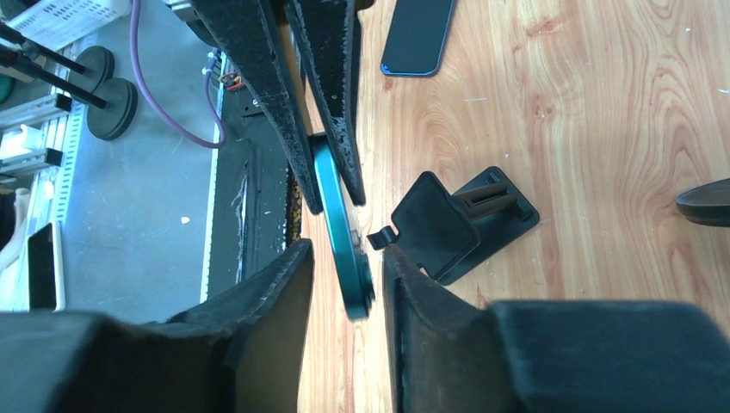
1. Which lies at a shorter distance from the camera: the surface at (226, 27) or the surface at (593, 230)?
The surface at (226, 27).
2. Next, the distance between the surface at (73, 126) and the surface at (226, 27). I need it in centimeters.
78.9 centimeters.
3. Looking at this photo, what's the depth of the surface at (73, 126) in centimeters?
69.0 centimeters.
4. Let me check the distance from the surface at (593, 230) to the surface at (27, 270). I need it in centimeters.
86.3 centimeters.
